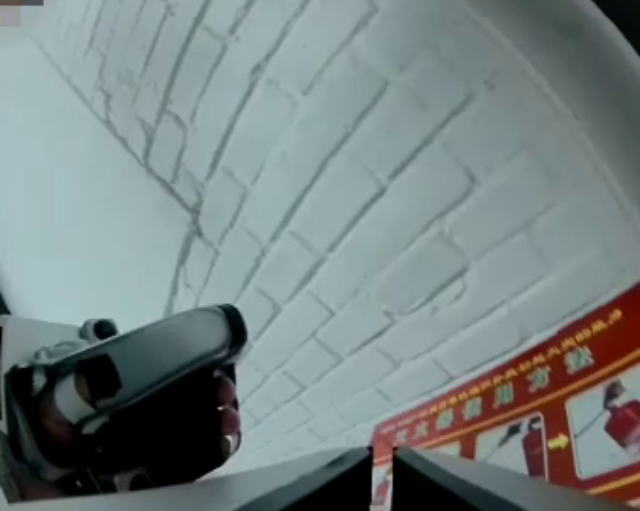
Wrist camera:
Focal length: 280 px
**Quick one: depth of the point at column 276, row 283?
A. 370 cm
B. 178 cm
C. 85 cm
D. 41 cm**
D.

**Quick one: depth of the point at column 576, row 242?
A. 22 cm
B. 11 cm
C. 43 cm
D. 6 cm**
A.

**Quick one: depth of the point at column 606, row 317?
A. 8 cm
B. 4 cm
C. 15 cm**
C.

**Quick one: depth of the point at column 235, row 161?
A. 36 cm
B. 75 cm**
A.

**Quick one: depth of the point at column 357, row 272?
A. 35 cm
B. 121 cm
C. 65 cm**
A.

